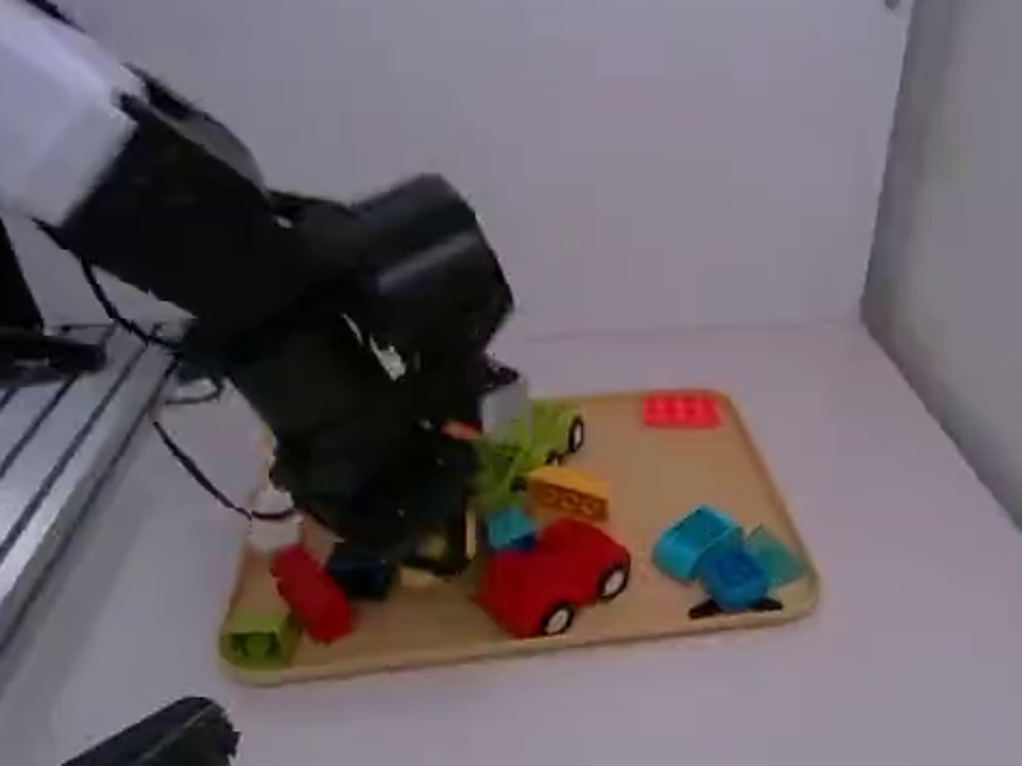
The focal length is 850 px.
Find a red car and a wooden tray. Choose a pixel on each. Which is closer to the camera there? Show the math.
Red car: at (532, 592), depth ≈ 51.6 cm
Wooden tray: at (661, 474), depth ≈ 65.8 cm
Compare the depths: 51.6 < 65.8
Closer: red car
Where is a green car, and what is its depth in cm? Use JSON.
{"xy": [547, 433], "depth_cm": 65.7}
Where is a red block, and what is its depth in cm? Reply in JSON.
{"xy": [308, 588], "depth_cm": 50.8}
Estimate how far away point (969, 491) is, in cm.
65.3
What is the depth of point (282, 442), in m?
0.404
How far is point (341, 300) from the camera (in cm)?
36.0
